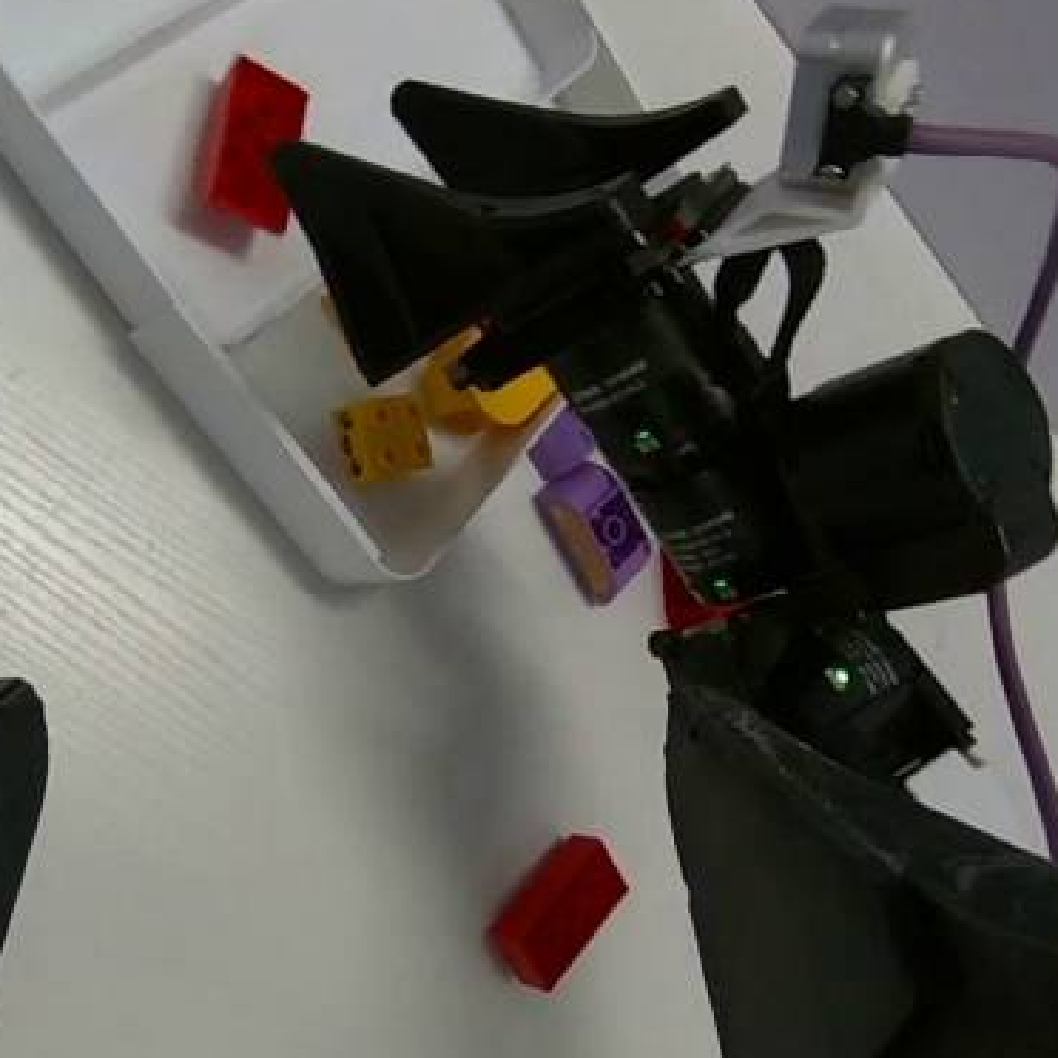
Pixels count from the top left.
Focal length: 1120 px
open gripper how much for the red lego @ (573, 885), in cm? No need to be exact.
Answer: roughly 4 centimetres
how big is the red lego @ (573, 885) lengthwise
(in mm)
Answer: roughly 68 millimetres
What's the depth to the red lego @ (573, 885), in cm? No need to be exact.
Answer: roughly 49 centimetres
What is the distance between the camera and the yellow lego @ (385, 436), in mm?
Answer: roughly 449 millimetres
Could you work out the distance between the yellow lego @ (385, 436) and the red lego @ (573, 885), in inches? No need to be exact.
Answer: roughly 8 inches
